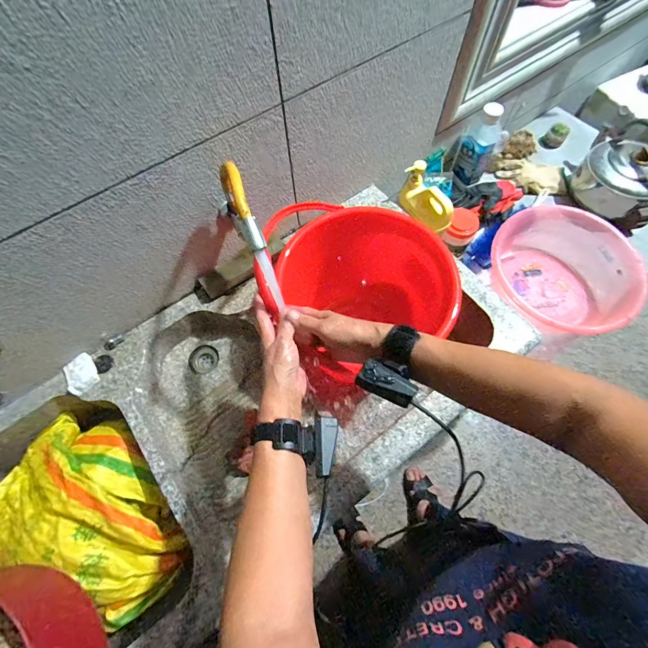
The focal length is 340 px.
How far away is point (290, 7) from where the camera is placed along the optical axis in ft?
1.461

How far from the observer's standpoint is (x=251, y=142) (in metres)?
0.562

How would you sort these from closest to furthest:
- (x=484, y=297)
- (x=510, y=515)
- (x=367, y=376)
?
(x=367, y=376), (x=484, y=297), (x=510, y=515)

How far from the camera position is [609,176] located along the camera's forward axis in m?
0.896

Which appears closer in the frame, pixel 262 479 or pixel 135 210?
pixel 262 479

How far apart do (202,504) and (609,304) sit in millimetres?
1035

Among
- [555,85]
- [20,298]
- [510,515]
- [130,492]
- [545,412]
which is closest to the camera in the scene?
[545,412]

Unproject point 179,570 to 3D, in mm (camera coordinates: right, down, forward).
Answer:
(-276, 469, 651)

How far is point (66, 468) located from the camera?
59.8 centimetres

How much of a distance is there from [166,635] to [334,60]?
37.28 inches

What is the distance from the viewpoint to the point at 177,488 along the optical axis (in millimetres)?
591

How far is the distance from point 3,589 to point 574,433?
70.4cm

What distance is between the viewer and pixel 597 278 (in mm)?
861

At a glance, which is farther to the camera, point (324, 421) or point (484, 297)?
point (484, 297)

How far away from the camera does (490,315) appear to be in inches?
27.75

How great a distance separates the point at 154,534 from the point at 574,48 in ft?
5.095

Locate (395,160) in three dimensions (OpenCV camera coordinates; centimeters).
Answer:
(17.7, -40.6, 83.6)

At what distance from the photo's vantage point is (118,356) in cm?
68.4

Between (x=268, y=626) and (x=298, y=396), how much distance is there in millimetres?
218

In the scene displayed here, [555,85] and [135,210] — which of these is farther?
[555,85]

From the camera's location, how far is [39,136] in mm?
390

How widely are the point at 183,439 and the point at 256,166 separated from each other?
55.5cm

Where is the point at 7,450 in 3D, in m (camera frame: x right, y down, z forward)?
(-0.619, 0.248, 0.664)
